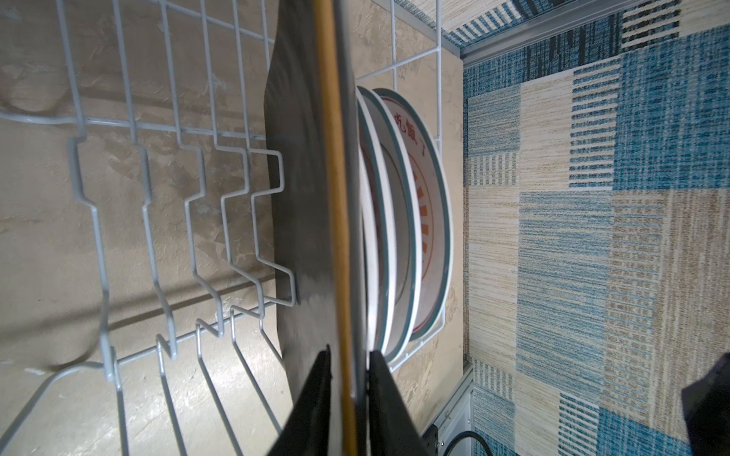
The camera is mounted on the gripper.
### How far is the round plate at pixel (434, 206) beyond where the jaws currently end, along the gripper axis (millimeters)? Number only.
73

### does the gripper need to shift left to line up with the round plate at pixel (434, 206)
Write 1 for yes and 0 for no.
0

### Please tell me how far I should go up or down in the tool frame to center on the round plate at pixel (434, 206). In millimeters, please.
up by 28

